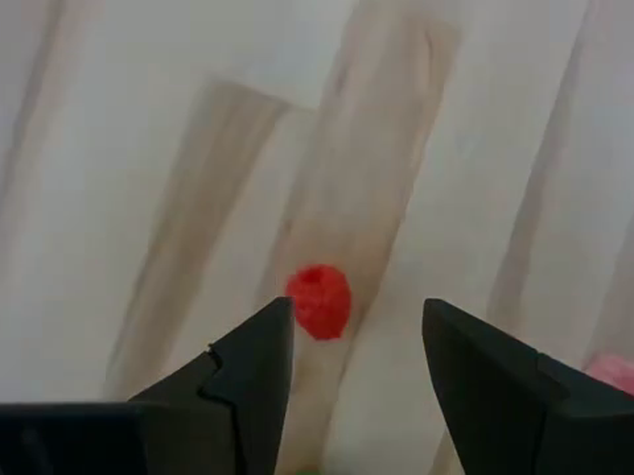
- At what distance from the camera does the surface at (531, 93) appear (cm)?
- I'd say 17 centimetres.
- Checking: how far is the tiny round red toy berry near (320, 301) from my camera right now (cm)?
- That's 16 centimetres.
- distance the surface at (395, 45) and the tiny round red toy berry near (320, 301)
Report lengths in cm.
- My estimate is 10 centimetres.
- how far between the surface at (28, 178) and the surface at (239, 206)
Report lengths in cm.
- I get 8 centimetres.
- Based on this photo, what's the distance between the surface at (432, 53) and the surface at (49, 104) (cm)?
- roughly 15 centimetres
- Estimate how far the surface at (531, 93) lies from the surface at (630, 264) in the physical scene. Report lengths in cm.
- About 9 centimetres, straight-line.
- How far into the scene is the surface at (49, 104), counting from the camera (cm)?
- I'd estimate 16 centimetres.
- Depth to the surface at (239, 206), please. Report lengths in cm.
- Roughly 17 centimetres.
